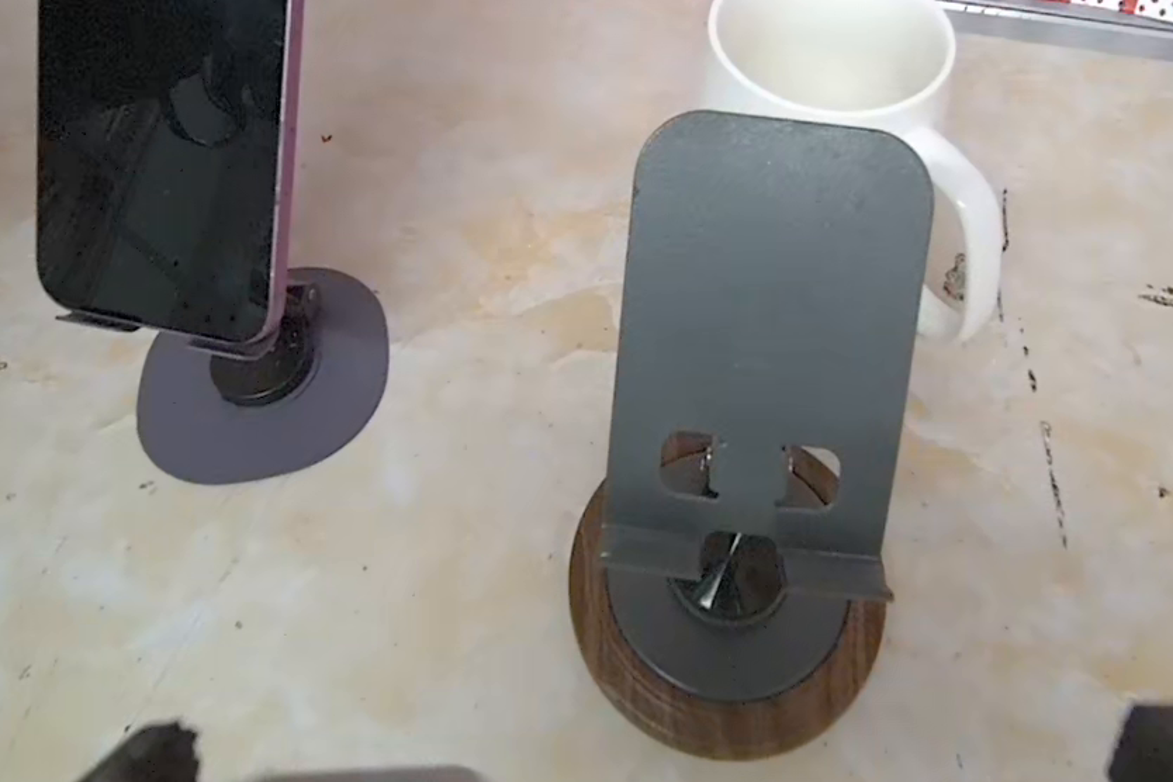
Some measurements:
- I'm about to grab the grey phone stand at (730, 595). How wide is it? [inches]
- 3 inches
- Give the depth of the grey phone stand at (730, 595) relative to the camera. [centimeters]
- 27 centimeters
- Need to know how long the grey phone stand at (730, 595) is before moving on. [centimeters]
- 16 centimeters
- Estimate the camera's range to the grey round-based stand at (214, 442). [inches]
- 12 inches
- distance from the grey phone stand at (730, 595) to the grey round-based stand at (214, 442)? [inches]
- 7 inches
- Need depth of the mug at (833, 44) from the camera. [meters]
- 0.35 meters
